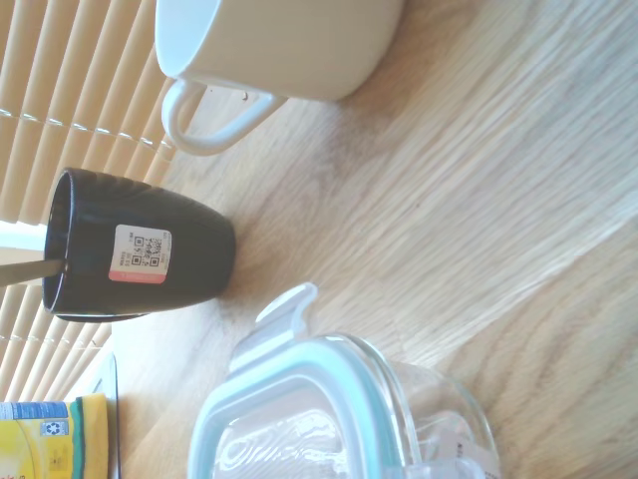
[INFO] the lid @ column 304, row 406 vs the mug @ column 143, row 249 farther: the mug
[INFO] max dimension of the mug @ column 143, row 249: 11.9 centimetres
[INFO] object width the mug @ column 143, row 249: 7.9 centimetres
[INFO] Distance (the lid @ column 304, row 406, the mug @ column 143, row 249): 19.2 centimetres
